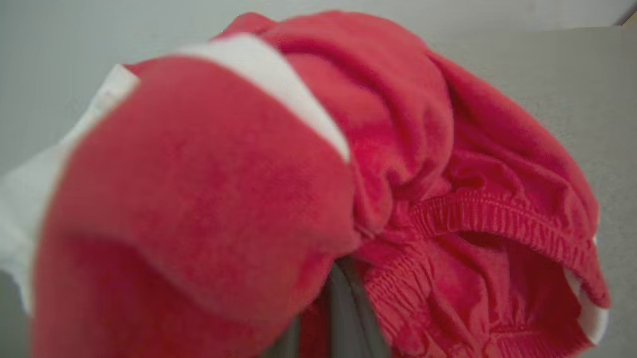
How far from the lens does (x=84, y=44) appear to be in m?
0.333

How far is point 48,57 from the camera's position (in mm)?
329

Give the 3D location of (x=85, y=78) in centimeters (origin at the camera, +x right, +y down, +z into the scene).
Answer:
(-36.8, -19.3, 37.1)

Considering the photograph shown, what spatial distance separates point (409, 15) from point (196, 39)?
1.180ft

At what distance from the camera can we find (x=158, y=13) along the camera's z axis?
33.0 cm

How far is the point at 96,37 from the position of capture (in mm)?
330

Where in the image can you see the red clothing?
(249, 174)

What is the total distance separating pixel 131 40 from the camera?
34.8 cm

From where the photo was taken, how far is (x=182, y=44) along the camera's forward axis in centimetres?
37.4

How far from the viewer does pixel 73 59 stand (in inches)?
13.57

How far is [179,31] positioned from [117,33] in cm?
8.4

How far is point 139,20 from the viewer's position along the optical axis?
330 mm

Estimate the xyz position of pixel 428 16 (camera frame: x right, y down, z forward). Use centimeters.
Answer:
(19.7, -32.0, 41.2)
